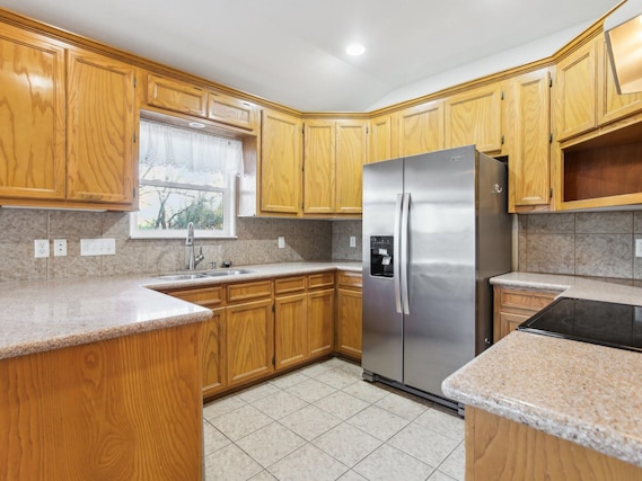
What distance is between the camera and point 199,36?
7.47ft

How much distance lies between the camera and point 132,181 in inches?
88.3

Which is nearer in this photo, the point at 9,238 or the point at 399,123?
the point at 9,238

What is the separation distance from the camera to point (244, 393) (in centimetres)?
254

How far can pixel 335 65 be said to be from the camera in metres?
2.81

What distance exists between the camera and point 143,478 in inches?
48.8

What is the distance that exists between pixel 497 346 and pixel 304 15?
2174mm

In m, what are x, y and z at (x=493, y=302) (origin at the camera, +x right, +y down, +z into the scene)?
(1.16, 0.42, 2.33)

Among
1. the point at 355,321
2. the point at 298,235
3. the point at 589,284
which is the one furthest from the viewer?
the point at 298,235

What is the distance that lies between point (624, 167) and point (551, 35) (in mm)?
1070

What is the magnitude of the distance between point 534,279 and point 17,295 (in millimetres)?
2910

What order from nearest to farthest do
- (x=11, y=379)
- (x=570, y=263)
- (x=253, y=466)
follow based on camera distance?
(x=11, y=379) → (x=253, y=466) → (x=570, y=263)

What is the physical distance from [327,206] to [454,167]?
132 cm

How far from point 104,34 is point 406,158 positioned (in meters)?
2.16

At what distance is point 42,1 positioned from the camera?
6.14 feet

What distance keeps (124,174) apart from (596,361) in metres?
2.47

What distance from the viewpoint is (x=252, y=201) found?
3.04 metres

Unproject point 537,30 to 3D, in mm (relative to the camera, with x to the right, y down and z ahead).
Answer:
(1519, -1472, 2431)

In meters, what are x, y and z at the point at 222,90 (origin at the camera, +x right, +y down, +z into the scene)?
(-0.78, -1.19, 2.72)

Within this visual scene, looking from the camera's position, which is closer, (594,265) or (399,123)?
(594,265)

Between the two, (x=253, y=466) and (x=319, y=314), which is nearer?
(x=253, y=466)

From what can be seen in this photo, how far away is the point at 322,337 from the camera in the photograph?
10.2 ft

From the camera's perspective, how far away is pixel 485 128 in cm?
259
